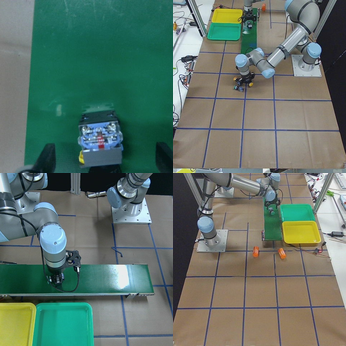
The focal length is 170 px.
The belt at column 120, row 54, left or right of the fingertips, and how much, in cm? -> 1.3 to the right
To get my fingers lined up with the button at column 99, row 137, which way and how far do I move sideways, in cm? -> 0.6 to the left
